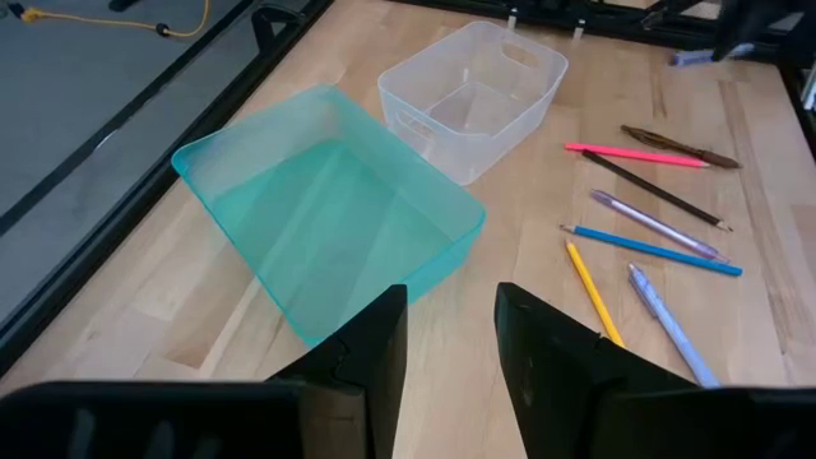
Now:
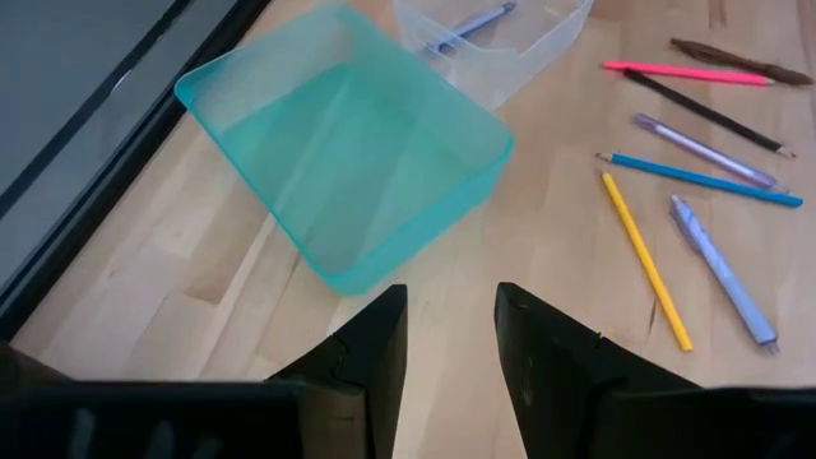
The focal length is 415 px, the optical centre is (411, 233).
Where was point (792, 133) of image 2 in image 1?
[727, 209]
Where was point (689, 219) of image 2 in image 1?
[645, 286]
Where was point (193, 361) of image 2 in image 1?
hidden
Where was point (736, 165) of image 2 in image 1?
[682, 237]
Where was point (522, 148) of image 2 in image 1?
[493, 219]
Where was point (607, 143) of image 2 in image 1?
[569, 216]
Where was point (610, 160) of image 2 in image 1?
[572, 231]
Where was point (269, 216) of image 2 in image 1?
[254, 279]
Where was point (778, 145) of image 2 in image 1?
[717, 220]
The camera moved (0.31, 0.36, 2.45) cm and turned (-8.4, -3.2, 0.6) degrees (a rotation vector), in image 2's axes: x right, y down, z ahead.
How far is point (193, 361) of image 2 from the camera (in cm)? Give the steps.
Same point in image 1: hidden, so can't triangulate
Depth ≈ 31.6 cm
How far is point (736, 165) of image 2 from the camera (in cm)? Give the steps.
Same point in image 1: (682, 237)
Lens distortion: small
With the camera's turn undone = (682, 237) rotated by (8.4, 3.2, -0.6) degrees = (719, 172)
Disparity in x = 719 − 736 = -17 px
Pixels from centre = 719 − 411 = 308 px
Depth = (focal length × move right − pixels from centre × move ahead) / disparity = (415 × 0.31 − 308 × 2.45) / (-17) = (128.65 − 754.6) / (-17) = -625.95 / (-17) = 36.8 cm
